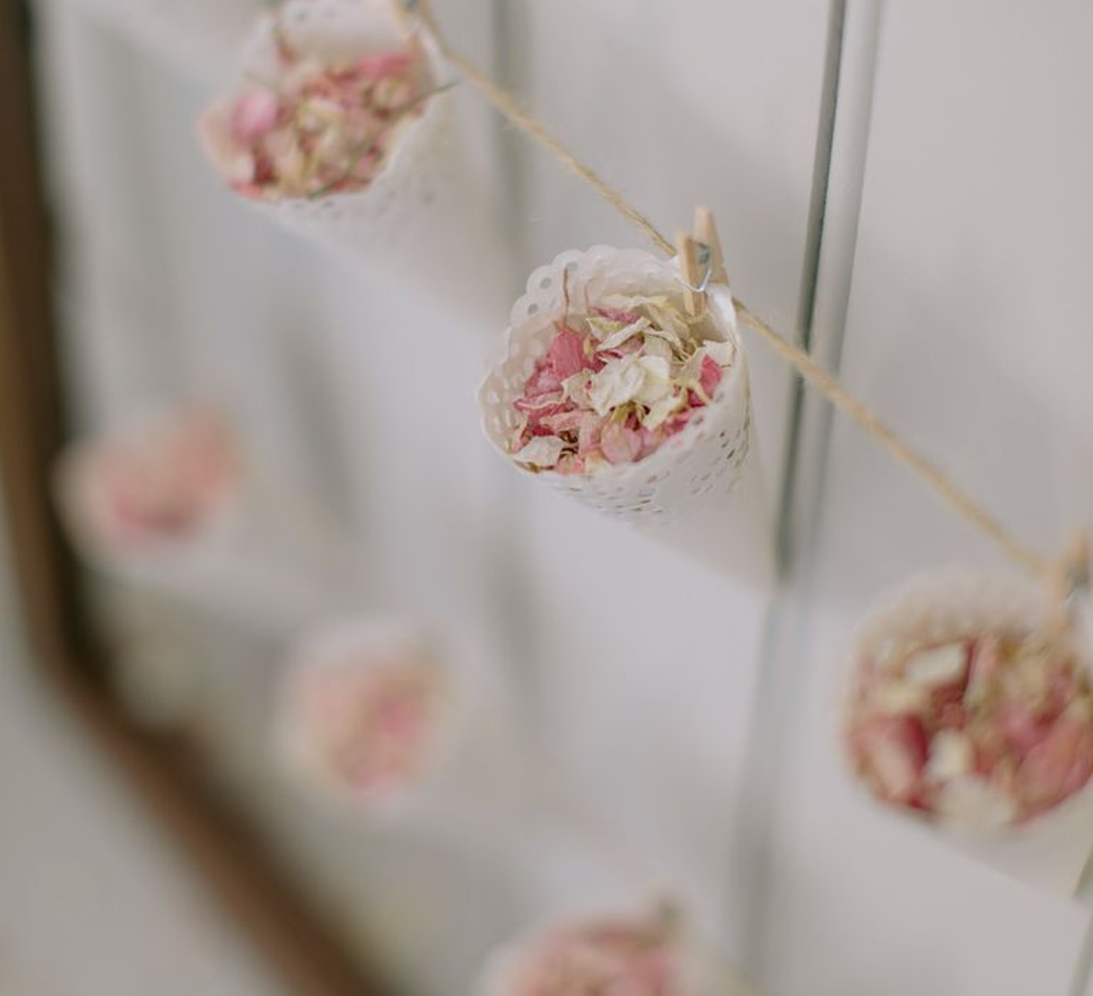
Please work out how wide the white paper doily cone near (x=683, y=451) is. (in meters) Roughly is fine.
0.07 metres
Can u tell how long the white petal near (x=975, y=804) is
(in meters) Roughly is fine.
0.02 metres
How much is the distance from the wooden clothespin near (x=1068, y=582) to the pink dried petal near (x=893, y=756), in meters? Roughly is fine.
0.06 metres
